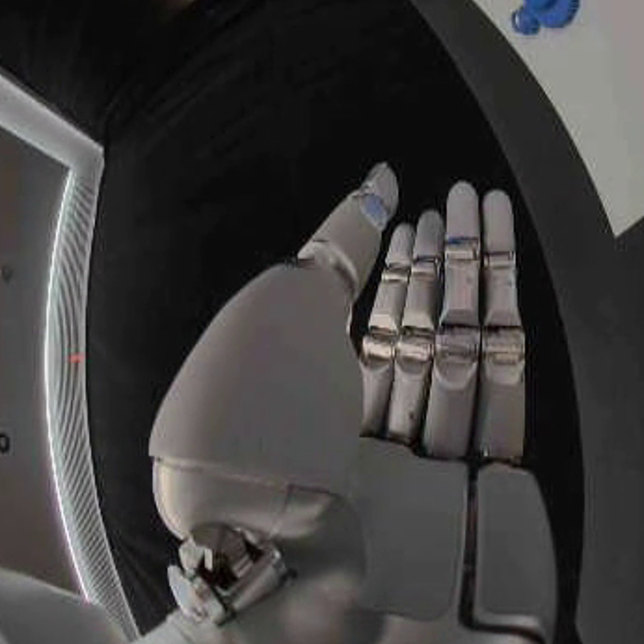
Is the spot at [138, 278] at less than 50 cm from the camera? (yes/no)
no
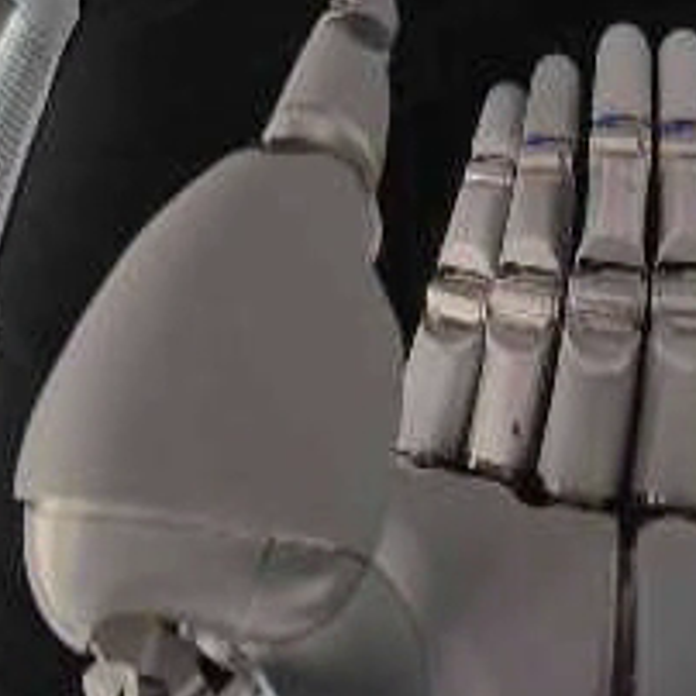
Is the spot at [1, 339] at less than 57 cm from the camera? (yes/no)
no
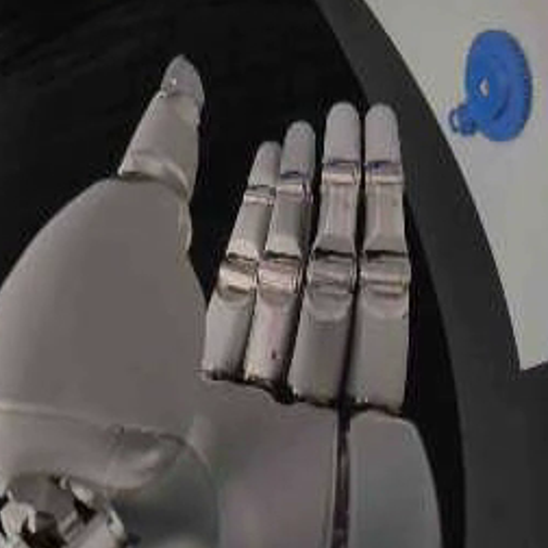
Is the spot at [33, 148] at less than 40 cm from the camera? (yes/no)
no
